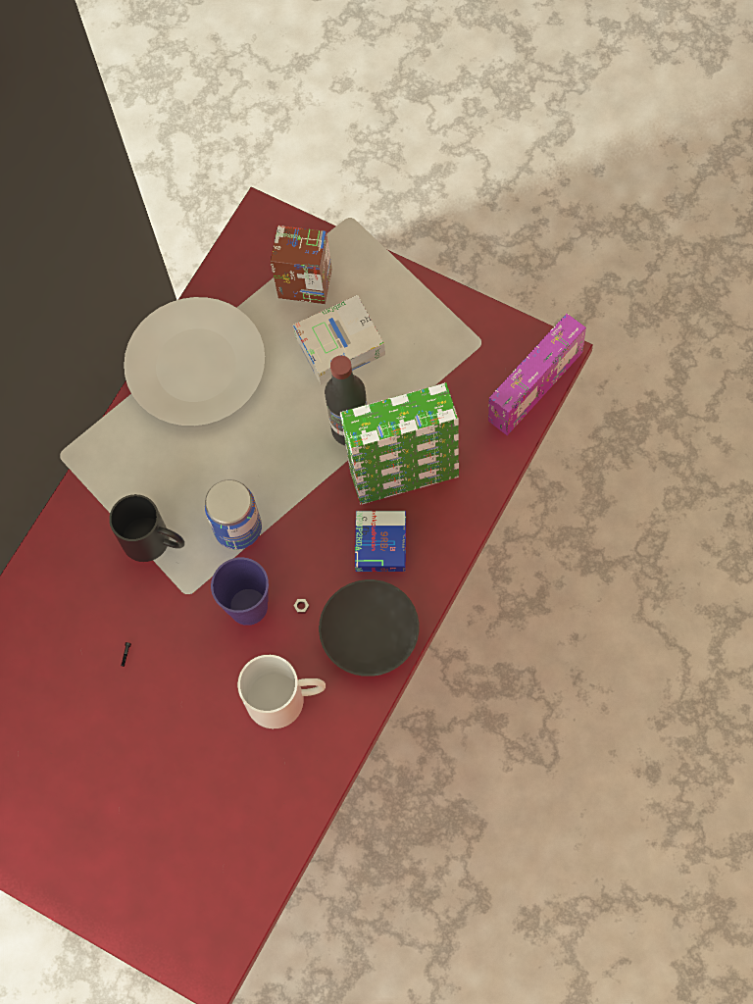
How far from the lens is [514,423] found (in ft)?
8.546

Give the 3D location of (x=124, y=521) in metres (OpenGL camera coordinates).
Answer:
(-0.379, -0.029, -2.569)

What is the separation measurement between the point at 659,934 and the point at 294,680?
3.257ft

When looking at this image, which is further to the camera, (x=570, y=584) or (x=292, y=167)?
(x=292, y=167)

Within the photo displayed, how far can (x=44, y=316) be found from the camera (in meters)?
2.955

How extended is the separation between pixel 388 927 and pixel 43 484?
1056 millimetres

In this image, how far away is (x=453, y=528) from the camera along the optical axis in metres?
2.572

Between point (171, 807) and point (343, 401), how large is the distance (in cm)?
63.3

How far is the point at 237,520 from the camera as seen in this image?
2471 mm

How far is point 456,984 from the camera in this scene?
304.7 cm

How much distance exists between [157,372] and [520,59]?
1.442 m

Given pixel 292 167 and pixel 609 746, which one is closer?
pixel 609 746

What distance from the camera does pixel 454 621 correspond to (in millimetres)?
3282

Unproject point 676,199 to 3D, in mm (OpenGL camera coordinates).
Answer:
(627, 633, -3580)

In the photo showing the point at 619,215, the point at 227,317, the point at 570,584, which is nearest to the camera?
the point at 227,317

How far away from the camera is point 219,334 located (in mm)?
2700

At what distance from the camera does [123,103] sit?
3.727 metres
